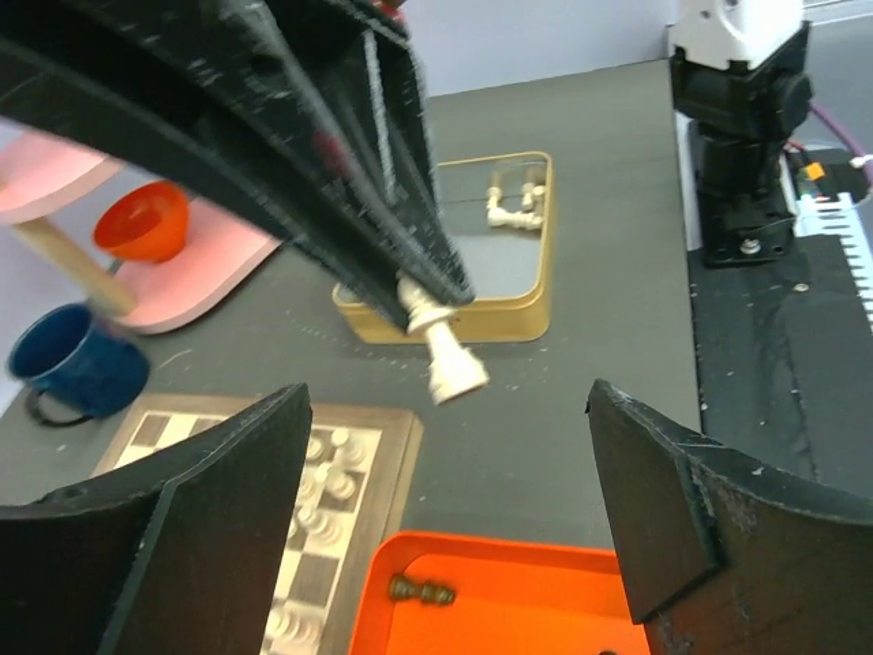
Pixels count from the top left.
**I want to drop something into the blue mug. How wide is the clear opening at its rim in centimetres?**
8.0

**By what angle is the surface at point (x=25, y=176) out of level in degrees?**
2

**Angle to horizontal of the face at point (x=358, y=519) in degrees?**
2

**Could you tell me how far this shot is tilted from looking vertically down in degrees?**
41

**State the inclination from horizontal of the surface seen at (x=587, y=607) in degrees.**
4

